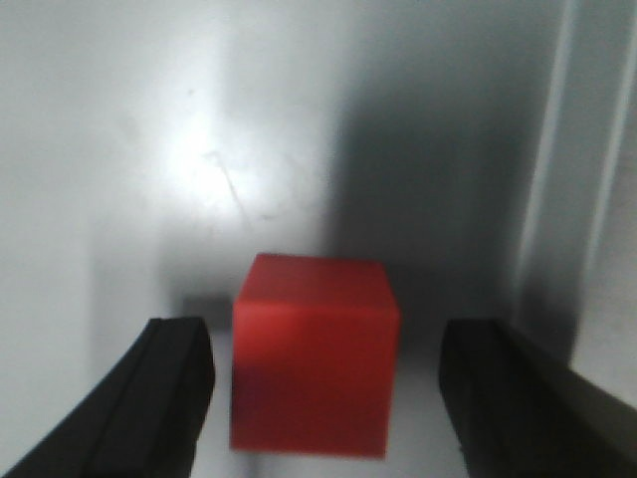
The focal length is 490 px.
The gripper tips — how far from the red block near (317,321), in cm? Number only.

2.2

